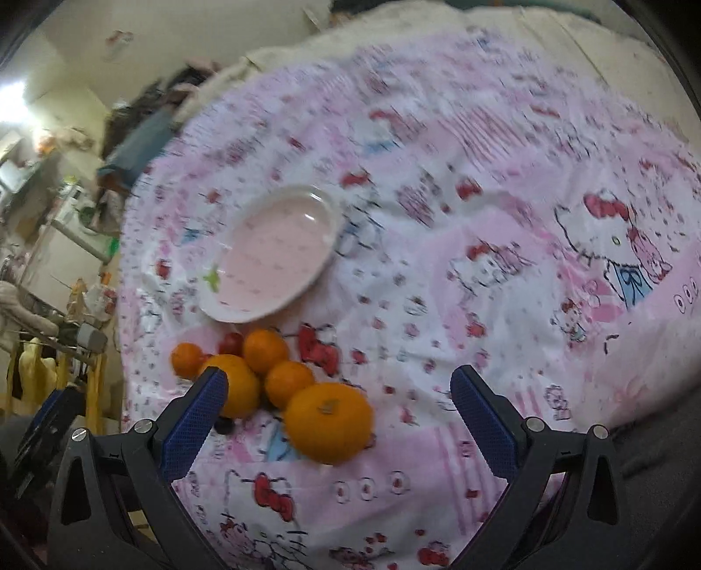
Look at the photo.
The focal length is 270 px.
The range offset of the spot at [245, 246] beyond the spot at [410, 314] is 14cm.
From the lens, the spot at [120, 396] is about 112cm away.
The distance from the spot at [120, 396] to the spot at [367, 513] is 171cm.
